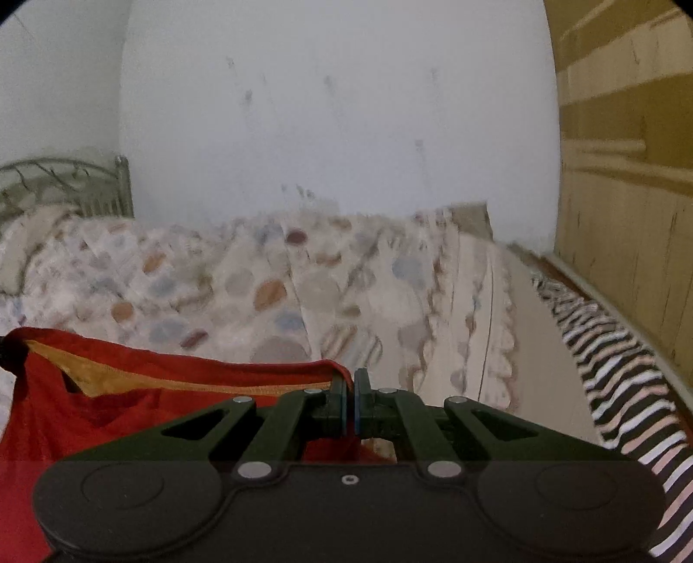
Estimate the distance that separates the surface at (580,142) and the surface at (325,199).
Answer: 107.6 cm
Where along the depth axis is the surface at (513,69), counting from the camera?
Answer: 95.4 cm
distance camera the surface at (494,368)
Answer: 34.7 cm
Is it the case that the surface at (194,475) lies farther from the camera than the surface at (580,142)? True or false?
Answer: false
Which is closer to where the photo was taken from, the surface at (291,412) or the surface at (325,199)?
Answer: the surface at (291,412)
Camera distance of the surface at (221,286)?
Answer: 53.5 cm
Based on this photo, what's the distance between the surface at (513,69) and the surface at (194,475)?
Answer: 149.4 cm
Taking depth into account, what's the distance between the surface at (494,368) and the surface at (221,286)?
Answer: 44.9 cm
